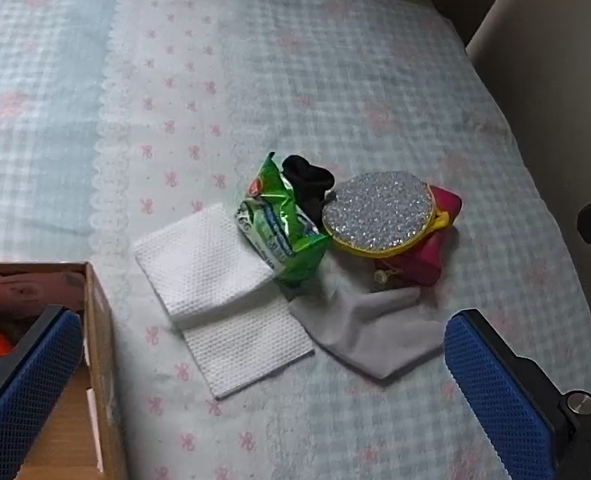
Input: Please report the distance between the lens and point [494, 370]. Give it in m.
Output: Point [494, 370] is at a depth of 0.090 metres.
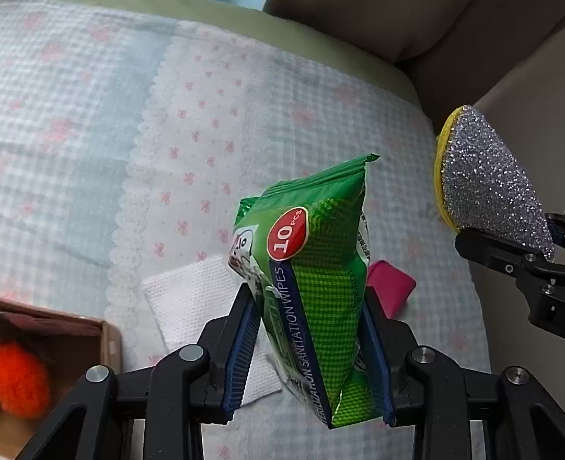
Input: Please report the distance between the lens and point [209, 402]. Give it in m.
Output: Point [209, 402] is at a depth of 0.069 metres.
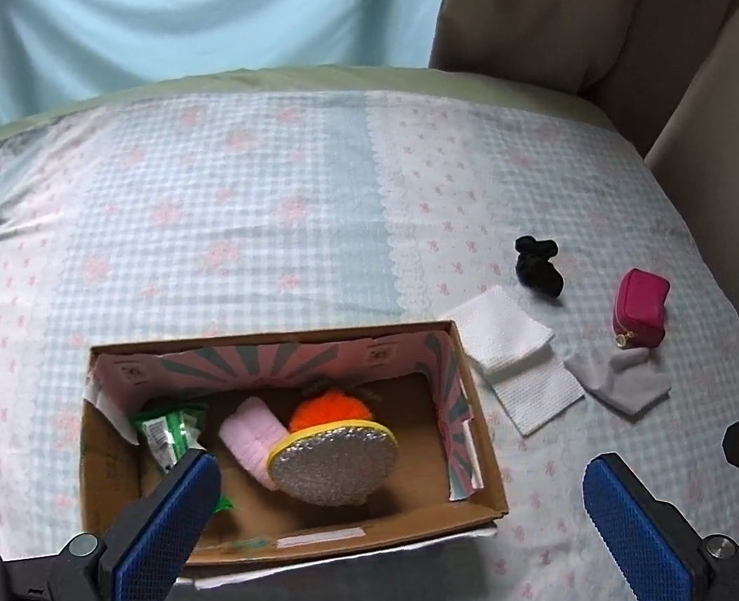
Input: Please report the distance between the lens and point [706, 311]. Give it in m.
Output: Point [706, 311] is at a depth of 0.507 metres.
